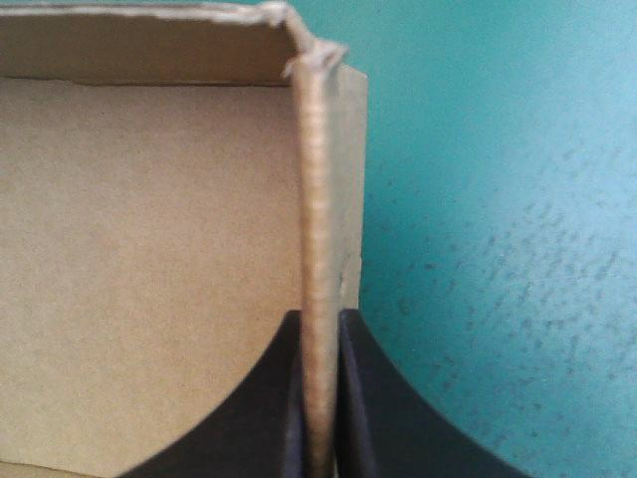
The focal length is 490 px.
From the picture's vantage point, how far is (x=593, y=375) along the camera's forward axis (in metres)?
0.219

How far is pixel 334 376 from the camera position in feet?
0.306

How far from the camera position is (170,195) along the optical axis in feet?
0.623

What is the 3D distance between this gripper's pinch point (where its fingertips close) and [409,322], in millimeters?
143

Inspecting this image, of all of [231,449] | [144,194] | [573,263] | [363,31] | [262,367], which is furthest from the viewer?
[363,31]

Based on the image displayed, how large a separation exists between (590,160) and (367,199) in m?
0.113

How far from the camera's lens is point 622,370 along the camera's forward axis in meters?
0.215

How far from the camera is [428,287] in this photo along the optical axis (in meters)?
0.256

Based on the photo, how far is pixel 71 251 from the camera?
0.200m

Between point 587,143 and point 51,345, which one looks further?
point 587,143

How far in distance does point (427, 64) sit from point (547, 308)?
0.149m

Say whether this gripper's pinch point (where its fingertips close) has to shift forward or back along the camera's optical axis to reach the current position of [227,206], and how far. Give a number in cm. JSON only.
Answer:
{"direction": "forward", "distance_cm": 6.6}

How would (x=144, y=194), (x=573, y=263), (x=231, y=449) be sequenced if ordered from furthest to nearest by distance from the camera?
(x=573, y=263), (x=144, y=194), (x=231, y=449)

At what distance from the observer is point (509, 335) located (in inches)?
9.32

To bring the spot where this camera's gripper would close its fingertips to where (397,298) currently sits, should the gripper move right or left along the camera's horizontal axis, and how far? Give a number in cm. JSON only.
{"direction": "right", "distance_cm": 4.1}

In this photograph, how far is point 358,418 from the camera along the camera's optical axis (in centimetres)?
7.5

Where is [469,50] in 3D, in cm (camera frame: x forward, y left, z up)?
(27.9, -8.6, 9.3)

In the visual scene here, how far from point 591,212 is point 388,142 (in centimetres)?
10.9

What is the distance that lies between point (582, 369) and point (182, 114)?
0.667 feet

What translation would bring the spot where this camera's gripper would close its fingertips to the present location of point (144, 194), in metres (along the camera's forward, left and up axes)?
(0.069, 0.068, 0.040)

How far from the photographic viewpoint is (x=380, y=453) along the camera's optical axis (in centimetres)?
6.4

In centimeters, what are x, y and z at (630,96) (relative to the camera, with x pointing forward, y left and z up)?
(24.1, -15.2, 5.8)

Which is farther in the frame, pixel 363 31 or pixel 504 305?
pixel 363 31

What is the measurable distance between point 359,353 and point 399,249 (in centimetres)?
17.6

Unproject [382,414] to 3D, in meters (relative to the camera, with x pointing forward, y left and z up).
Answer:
(0.076, -0.010, -0.030)

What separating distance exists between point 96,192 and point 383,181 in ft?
0.498

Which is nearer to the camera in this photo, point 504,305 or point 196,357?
point 196,357
